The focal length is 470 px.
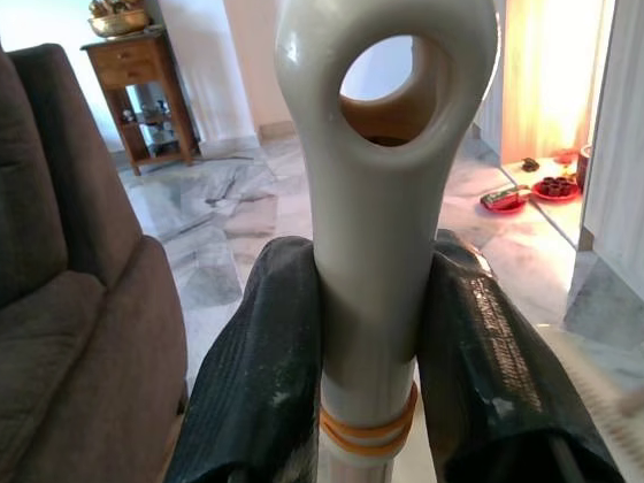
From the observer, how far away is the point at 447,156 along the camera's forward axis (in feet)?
0.220

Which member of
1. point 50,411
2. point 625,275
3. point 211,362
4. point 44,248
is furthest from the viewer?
point 625,275

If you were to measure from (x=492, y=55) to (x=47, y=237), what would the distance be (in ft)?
2.849

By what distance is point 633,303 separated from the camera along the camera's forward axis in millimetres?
1223

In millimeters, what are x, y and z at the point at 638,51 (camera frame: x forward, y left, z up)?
(1045, -727, 437)

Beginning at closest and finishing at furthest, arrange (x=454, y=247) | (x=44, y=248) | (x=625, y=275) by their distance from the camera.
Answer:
(x=454, y=247) → (x=44, y=248) → (x=625, y=275)

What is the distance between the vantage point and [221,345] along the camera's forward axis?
6.6 cm

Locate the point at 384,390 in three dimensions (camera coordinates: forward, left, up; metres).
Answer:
(0.096, -0.013, -0.030)

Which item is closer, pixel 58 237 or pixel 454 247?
pixel 454 247

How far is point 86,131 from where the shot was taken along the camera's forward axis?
831 millimetres

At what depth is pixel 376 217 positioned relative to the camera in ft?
0.226

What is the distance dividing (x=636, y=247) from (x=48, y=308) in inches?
51.21

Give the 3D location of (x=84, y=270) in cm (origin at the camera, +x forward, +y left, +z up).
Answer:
(81.6, 40.9, -5.0)

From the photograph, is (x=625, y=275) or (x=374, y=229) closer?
(x=374, y=229)

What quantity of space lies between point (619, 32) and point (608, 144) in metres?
0.273

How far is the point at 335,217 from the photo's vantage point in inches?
2.82

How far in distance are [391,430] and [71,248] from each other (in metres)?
0.835

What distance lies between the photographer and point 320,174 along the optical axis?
68mm

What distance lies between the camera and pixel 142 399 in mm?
844

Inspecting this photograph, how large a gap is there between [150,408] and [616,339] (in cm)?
107.3

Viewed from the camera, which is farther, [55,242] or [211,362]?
[55,242]

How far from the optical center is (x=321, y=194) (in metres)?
0.071
